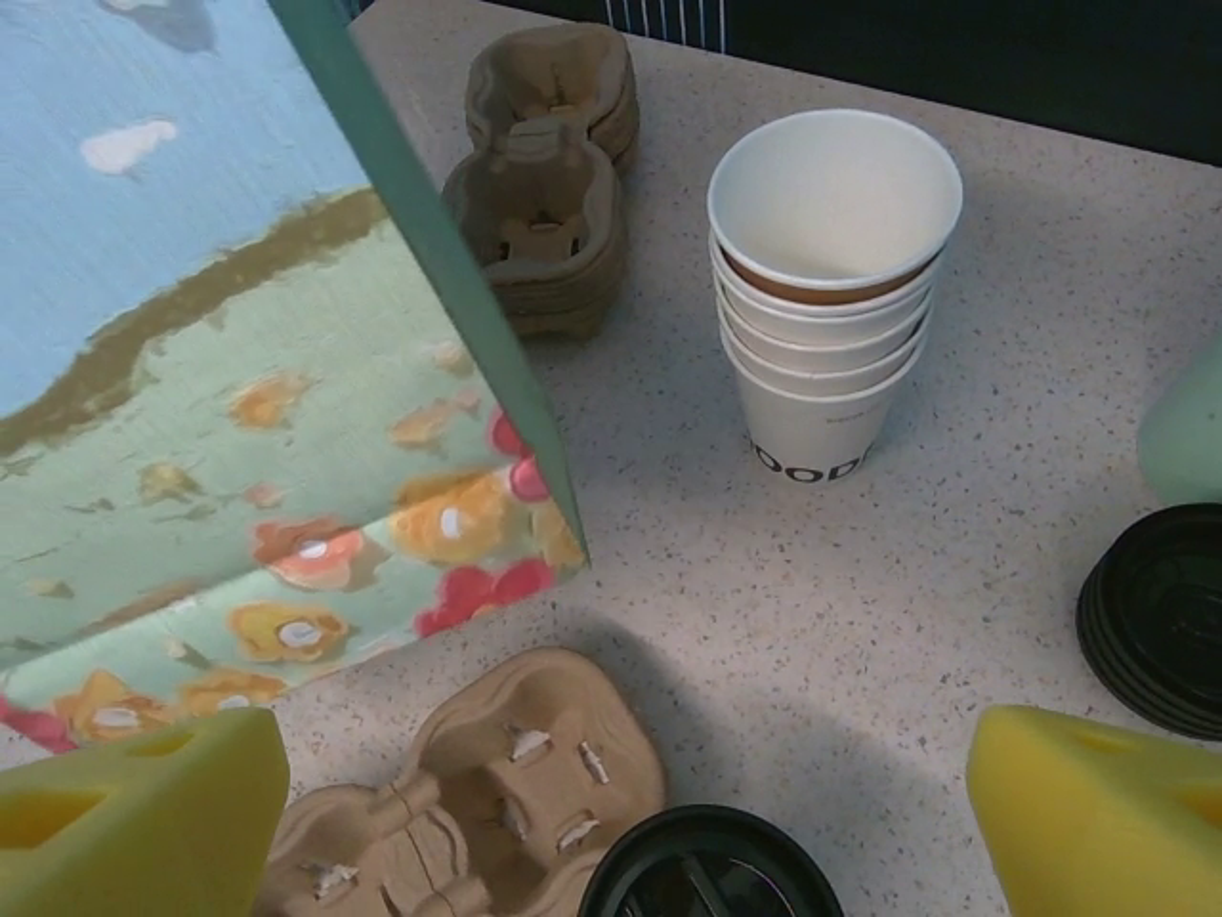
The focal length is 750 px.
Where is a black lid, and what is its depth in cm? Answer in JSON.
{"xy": [697, 860], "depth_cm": 23.9}
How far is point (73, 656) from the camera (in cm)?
24.4
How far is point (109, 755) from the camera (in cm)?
7.6
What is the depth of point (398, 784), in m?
0.329
